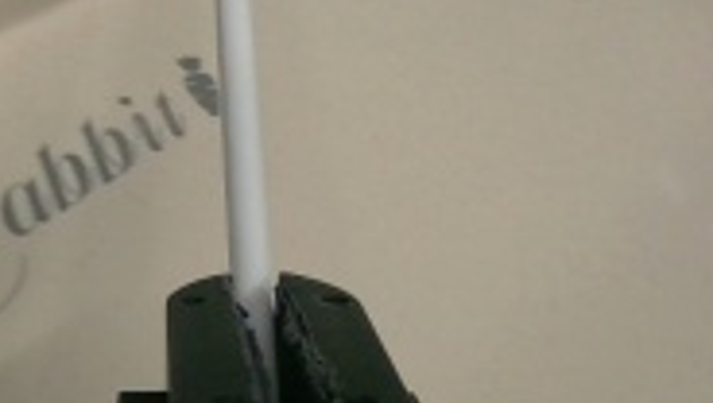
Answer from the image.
<question>Verify: the point at (525, 1) has smaller depth from the camera than the point at (641, 350). Answer in JSON.</question>
<answer>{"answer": false}</answer>
<question>Could you work out the distance between the point at (451, 75) and the point at (207, 184) in centimetres? Roughly is fine. Answer in JSON.</question>
<answer>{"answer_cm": 9}</answer>
<question>Order the point at (470, 133) and the point at (191, 269) by distance to the camera: which is closest? Answer in JSON.</question>
<answer>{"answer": "point at (191, 269)"}</answer>
<question>At what distance from the camera does the point at (451, 75) appear in centimetres? Roughly is fine. Answer in JSON.</question>
<answer>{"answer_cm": 26}</answer>
<question>What distance separates the point at (339, 118) from the camera in centimetres? Roughly is fine. Answer in JSON.</question>
<answer>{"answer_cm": 24}</answer>
<question>the depth at the point at (207, 184) in centimetres? Roughly is fine. Answer in JSON.</question>
<answer>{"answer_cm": 21}</answer>
<question>What's the distance between the point at (470, 133) and the point at (191, 269) in centimetres? Roughly is fine. Answer in JSON.</question>
<answer>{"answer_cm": 10}</answer>
